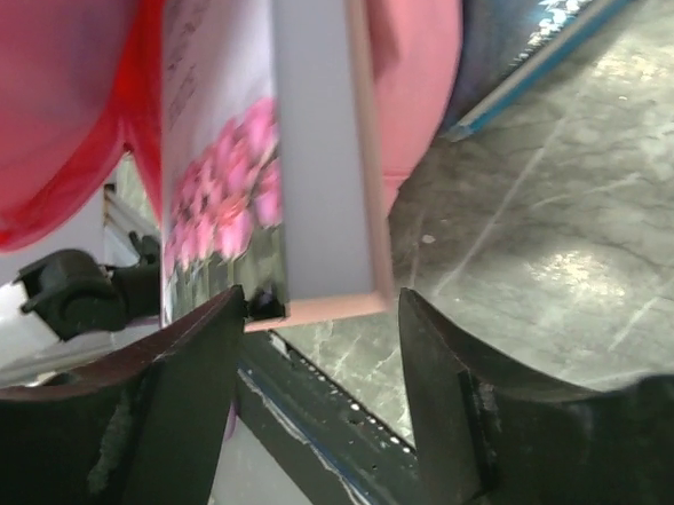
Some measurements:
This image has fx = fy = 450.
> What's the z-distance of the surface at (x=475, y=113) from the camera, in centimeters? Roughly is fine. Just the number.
21
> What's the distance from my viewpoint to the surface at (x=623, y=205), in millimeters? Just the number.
184
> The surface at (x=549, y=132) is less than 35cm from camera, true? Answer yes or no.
yes
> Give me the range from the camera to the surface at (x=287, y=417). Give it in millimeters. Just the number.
394
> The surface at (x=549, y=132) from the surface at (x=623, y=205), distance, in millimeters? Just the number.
45
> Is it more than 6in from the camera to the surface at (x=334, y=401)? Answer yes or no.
yes
